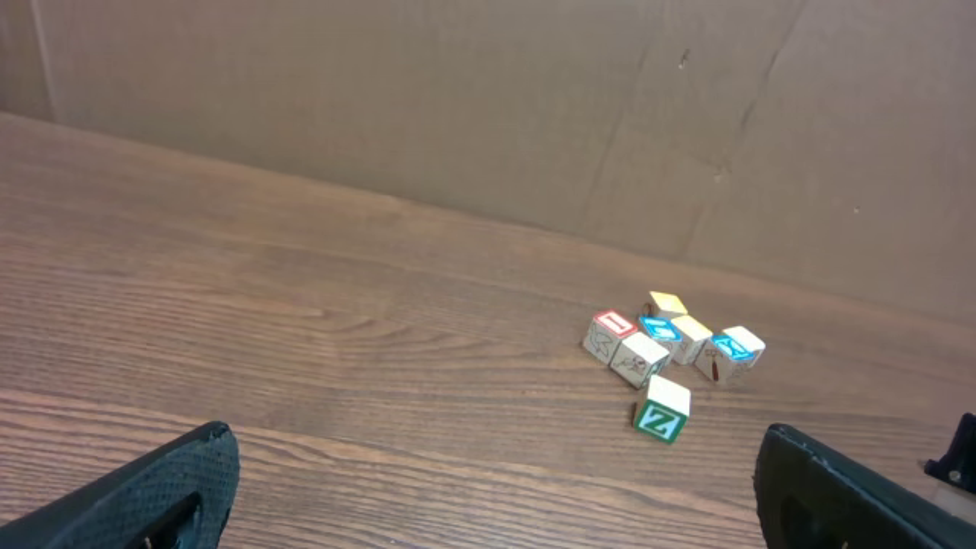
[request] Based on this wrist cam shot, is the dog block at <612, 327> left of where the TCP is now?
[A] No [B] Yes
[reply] A
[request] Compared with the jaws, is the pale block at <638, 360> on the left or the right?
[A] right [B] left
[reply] A
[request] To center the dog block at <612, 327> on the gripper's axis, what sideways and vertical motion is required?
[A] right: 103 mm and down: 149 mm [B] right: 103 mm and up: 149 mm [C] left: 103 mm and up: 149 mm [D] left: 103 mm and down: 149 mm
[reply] A
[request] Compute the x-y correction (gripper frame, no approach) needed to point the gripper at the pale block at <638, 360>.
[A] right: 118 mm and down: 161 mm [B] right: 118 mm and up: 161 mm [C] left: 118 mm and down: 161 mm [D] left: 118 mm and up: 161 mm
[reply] A
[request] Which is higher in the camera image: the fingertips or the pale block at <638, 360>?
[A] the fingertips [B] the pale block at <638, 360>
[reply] B
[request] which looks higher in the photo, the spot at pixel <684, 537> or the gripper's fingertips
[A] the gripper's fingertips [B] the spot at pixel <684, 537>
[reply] A
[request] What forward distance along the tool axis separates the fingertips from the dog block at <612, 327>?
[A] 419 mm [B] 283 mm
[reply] B
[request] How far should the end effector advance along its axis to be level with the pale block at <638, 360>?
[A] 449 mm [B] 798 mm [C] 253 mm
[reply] C
